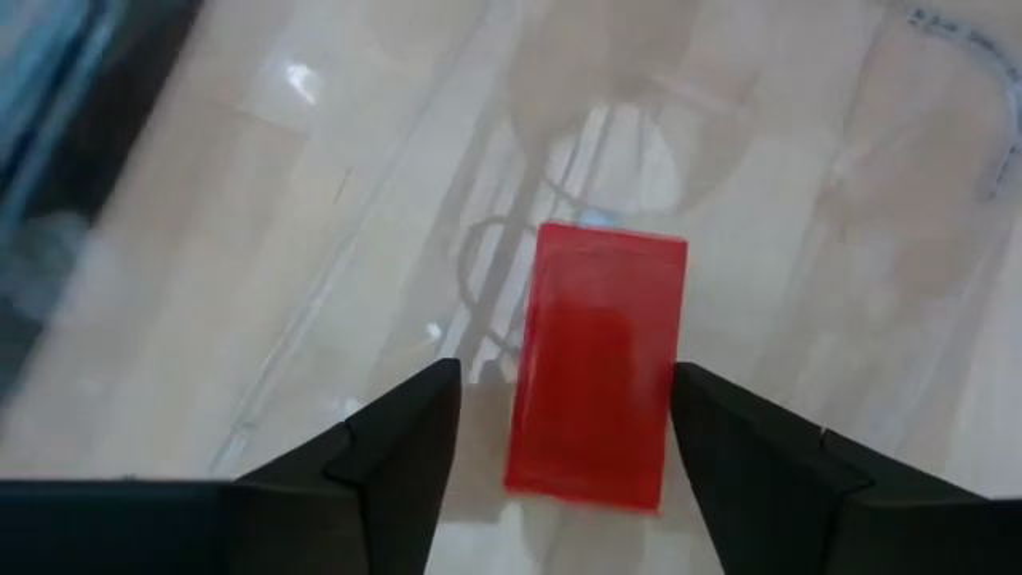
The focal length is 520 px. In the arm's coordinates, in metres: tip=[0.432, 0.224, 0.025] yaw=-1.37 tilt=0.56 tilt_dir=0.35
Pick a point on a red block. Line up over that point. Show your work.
Red block: pixel (596, 366)
Spot straight below the gripper: (563, 383)
Error right in the image ≈ 0.007 m
Error up in the image ≈ 0.003 m
Image right, in the arm's axes = (cos(yaw), sin(yaw)) = (cos(-1.37), sin(-1.37)) = (0.199, -0.980)
Image up, in the arm's axes = (-sin(yaw), cos(yaw)) = (0.980, 0.199)
Move = error right × image right + error up × image up = 0.007 × (0.199, -0.980) + 0.003 × (0.980, 0.199) = (0.004, -0.006) m
Goal = tip + move = (0.432, 0.224) + (0.004, -0.006) = (0.436, 0.218) m
Distance to move = √(0.004² + (-0.006)²) = 0.007 m
Lined up already (within 0.02 m)? 0.007 < 0.02, so yes
